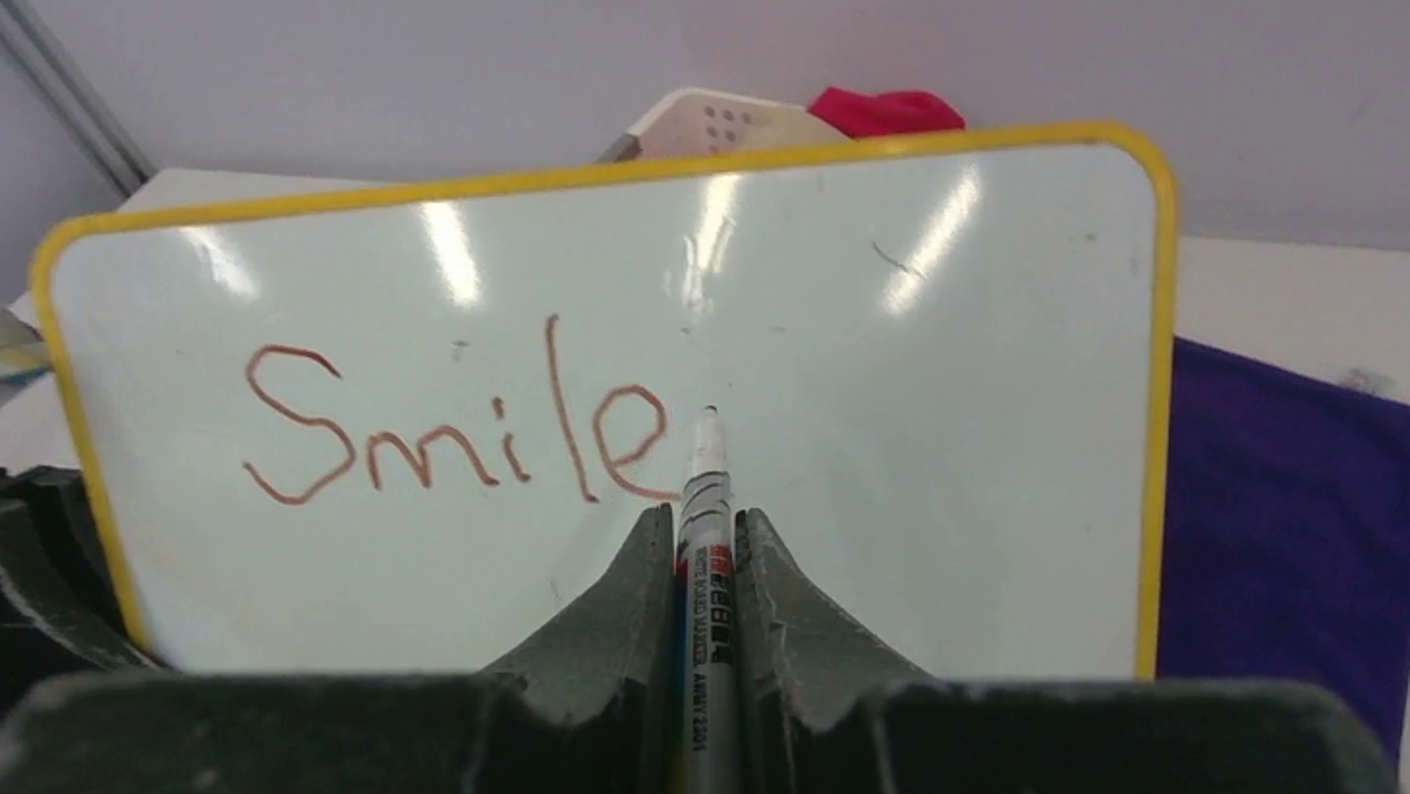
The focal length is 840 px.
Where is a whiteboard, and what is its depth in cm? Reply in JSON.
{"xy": [393, 377], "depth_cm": 26.9}
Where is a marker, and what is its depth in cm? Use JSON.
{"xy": [705, 648], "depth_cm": 10.7}
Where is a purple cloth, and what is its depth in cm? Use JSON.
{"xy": [1302, 456], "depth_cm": 42.7}
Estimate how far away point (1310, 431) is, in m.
0.437
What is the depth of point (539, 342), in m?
0.263
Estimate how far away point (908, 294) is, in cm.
25.2
